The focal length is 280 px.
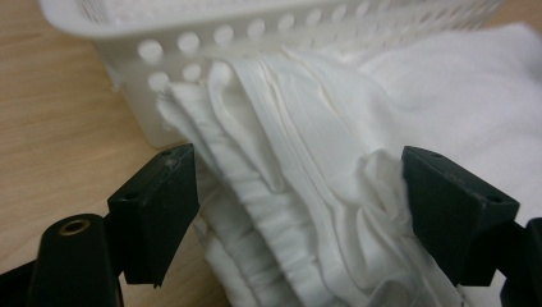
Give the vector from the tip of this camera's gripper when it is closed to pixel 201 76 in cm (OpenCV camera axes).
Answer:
(-3.8, -3.3, 0.1)

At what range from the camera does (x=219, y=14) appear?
105mm

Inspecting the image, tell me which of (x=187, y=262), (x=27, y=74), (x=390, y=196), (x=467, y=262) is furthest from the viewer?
(x=27, y=74)

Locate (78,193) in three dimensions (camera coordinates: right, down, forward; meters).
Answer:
(-0.099, 0.021, 0.141)

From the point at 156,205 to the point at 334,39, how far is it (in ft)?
0.416

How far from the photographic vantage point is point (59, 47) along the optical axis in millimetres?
195

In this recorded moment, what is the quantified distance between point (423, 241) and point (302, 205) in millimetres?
37

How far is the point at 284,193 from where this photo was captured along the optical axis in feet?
0.283

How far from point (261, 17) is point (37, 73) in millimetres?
163

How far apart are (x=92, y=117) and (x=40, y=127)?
0.027 m

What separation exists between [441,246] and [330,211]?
31 mm

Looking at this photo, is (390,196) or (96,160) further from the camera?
(96,160)

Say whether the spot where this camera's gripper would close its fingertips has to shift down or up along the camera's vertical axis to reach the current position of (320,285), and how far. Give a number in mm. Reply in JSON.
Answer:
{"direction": "down", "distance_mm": 34}

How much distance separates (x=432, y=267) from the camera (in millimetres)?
79

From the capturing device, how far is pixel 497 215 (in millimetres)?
63

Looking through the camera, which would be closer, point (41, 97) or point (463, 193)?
point (463, 193)

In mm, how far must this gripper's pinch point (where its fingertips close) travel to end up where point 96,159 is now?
114

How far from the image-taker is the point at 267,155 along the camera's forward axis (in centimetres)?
9.0

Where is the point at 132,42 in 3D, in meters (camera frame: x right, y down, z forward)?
(-0.049, -0.039, 0.096)

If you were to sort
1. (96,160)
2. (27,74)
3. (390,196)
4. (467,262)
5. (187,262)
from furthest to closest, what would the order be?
(27,74), (96,160), (187,262), (390,196), (467,262)

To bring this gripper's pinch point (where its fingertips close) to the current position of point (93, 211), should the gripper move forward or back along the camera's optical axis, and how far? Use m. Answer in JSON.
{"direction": "forward", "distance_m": 0.026}

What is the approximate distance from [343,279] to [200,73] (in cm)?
8.9

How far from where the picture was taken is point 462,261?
0.224 ft

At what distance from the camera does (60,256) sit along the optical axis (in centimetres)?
5.3

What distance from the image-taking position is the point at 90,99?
0.174 m

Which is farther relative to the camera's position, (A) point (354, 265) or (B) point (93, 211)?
(B) point (93, 211)

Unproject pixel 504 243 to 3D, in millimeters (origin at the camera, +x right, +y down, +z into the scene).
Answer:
(54, 21, 64)
